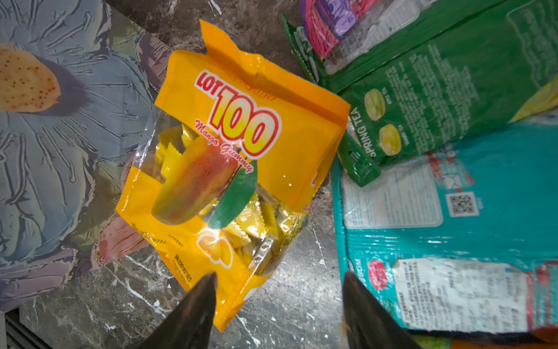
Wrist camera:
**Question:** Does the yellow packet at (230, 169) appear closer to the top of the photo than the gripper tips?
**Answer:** Yes.

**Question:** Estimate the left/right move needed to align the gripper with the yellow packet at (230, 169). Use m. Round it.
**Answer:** Left: 0.03 m.

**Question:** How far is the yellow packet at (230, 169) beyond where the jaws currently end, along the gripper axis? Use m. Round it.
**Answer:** 0.06 m.

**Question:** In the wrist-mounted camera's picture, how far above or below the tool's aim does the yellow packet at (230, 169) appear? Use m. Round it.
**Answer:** Up: 0.03 m.

